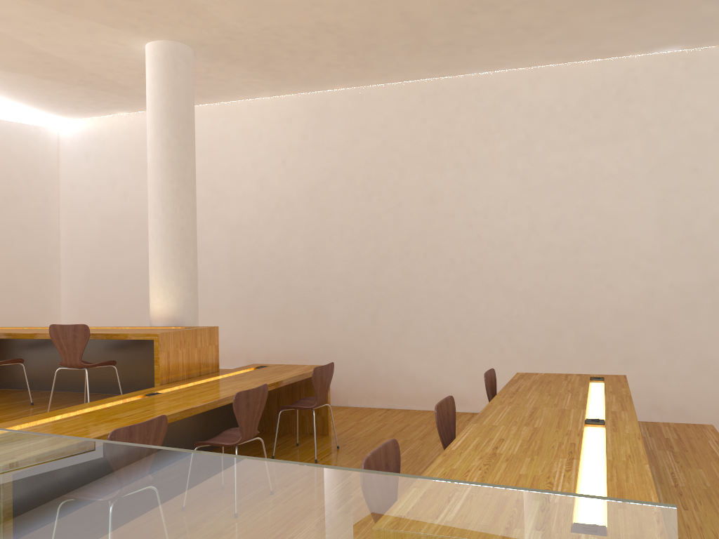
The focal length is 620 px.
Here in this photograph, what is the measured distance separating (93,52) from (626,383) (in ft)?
17.8

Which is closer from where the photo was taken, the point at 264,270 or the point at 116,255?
the point at 264,270

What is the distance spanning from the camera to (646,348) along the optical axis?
5675 mm

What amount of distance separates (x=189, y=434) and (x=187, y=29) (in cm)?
340

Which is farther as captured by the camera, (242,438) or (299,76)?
(299,76)

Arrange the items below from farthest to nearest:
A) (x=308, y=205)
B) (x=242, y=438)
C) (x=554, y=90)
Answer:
1. (x=308, y=205)
2. (x=554, y=90)
3. (x=242, y=438)

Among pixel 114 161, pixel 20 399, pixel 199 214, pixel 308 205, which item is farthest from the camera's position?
pixel 114 161

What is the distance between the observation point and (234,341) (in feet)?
23.8

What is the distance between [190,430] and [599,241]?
3990mm

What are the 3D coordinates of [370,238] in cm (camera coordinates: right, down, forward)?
(12, -33, 667)

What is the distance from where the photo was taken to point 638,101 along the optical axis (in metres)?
5.74

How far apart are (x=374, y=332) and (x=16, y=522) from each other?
456cm

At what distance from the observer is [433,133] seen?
6437 mm

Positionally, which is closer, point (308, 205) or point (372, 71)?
point (372, 71)

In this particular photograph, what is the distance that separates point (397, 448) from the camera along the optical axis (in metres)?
2.38

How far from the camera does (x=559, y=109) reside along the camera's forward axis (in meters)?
5.99

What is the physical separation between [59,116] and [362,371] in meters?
5.19

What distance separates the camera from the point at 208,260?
741cm

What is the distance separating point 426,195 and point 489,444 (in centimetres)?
413

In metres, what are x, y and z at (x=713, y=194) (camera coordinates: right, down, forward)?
(3.13, -0.67, 5.51)

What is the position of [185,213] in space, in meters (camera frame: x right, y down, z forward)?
(-1.56, -0.50, 5.60)

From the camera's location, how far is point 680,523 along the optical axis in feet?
8.23

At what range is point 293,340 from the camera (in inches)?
275
